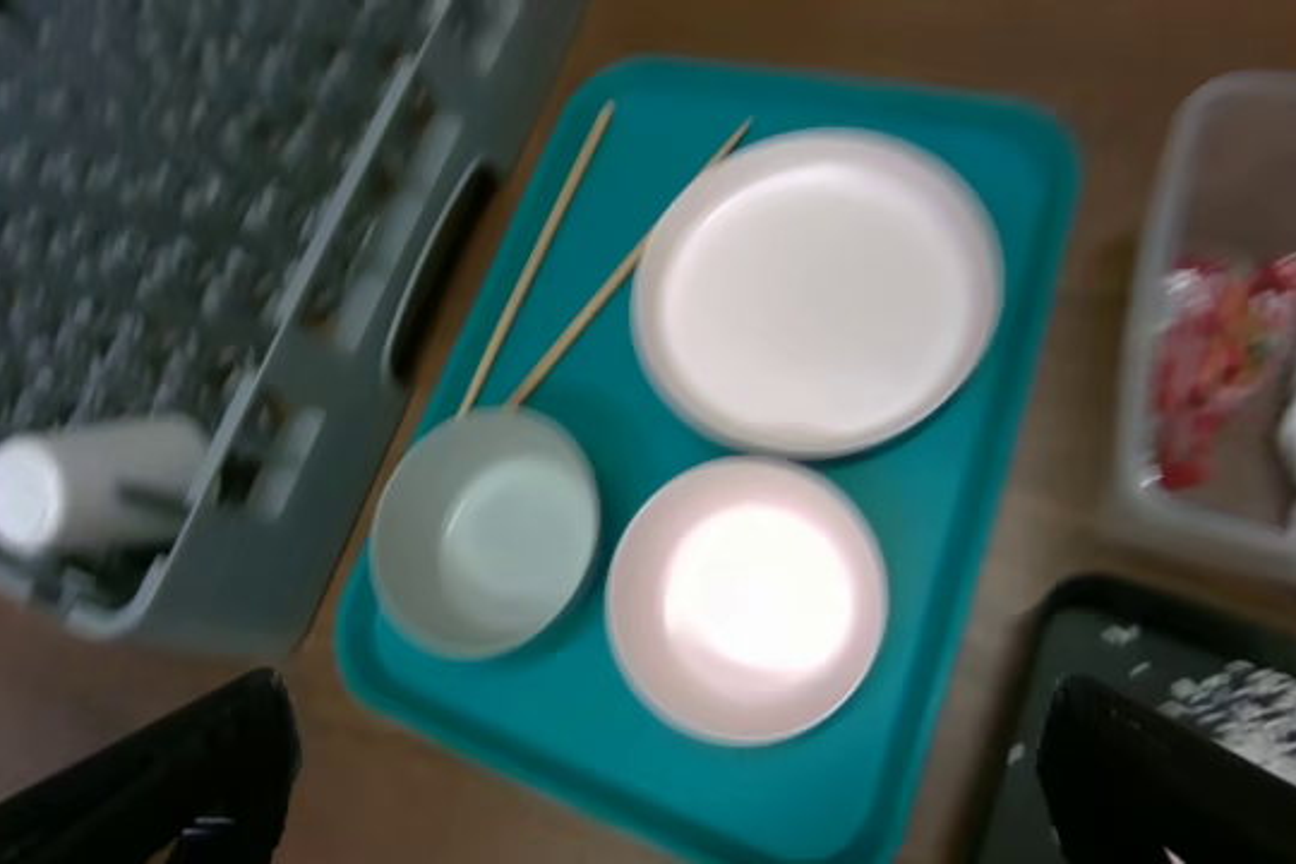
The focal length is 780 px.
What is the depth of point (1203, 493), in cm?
34.0
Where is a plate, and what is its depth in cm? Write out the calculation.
Pixel: (819, 279)
Edge pixels: (634, 294), (1002, 294)
Span in pixels = 1002 - 634 = 368 px
True span: about 18.6 cm
Depth = focal length * true span / span in pixels = 780 * 18.6 / 368 = 39.4 cm
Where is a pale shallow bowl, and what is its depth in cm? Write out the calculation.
Pixel: (750, 565)
Edge pixels: (645, 703), (849, 499)
Span in pixels = sqrt((849 - 645)^2 + (703 - 499)^2) = 288 px
True span: about 12.9 cm
Depth = focal length * true span / span in pixels = 780 * 12.9 / 288 = 34.9 cm
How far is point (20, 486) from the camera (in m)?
0.379
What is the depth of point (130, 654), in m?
0.462
